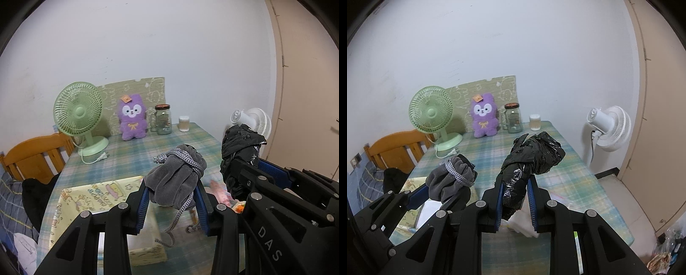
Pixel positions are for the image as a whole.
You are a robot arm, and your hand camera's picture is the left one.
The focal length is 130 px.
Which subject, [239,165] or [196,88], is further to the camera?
[196,88]

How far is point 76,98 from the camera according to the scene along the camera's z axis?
1.174 feet

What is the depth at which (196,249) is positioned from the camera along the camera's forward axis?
0.644 ft

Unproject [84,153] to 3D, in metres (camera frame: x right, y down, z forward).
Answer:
(-0.396, 0.022, 0.504)

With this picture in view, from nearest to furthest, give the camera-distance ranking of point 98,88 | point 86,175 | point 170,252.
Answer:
point 170,252 < point 86,175 < point 98,88

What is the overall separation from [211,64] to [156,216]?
80.9cm

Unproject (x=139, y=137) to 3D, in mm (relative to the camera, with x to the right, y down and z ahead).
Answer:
(-151, -53, 620)

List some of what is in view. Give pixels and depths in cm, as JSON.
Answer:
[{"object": "grey drawstring pouch", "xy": [176, 181], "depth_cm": 10.1}, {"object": "yellow box", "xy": [84, 203], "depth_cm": 23.1}]

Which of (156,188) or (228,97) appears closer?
(156,188)

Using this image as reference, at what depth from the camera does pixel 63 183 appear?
348 mm

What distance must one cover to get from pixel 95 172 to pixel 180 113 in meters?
0.555

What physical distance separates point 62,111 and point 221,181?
593mm

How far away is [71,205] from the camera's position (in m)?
0.209

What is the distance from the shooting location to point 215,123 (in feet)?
2.790

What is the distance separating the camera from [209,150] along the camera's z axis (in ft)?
1.628

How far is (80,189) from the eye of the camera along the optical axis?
0.711 feet

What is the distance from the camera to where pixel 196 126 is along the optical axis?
71.7 cm

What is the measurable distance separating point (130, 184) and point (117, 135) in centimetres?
49.0
